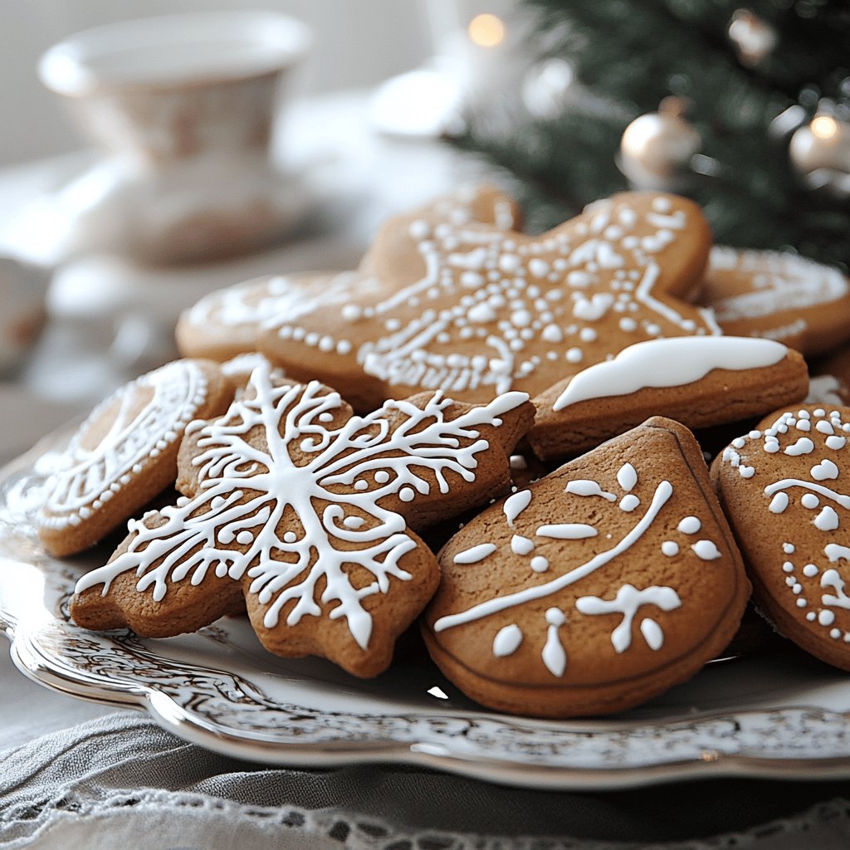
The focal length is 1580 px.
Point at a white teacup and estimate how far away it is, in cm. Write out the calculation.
Location: (177, 133)
Endpoints: (139, 257), (215, 12)
Span in the image = √((215 - 139)² + (257 - 12)²) = 257 px
Real span ≈ 7.8 cm
Distance from the camera = focal length · real span / span in the image = 1580 · 7.8 / 257 = 48.0 cm
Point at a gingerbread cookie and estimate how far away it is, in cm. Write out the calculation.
Location: (309, 520)
Endpoints: (74, 614), (530, 421)
Span in the image = √((530 - 74)² + (614 - 421)²) = 495 px
Real span ≈ 9.2 cm
Distance from the camera = focal length · real span / span in the image = 1580 · 9.2 / 495 = 29.4 cm
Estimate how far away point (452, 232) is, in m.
0.358
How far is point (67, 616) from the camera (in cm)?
30.4
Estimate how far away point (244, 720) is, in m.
0.272
